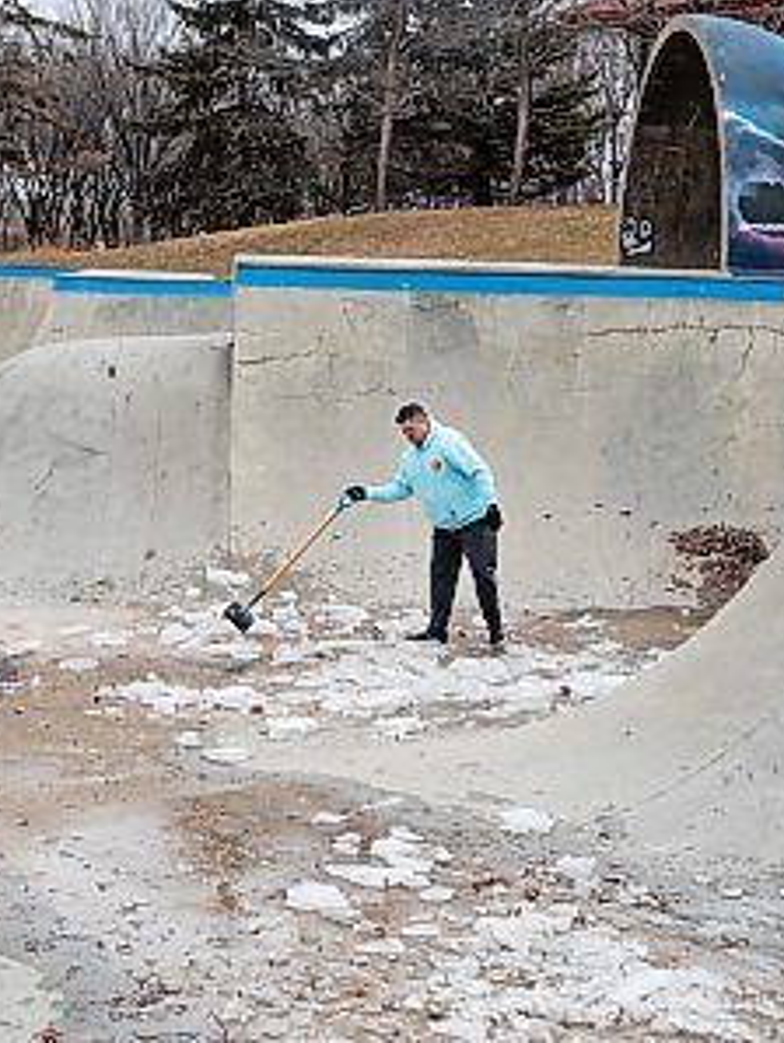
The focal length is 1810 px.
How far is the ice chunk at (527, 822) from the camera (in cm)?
757.8
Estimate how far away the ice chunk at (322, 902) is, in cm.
666.4
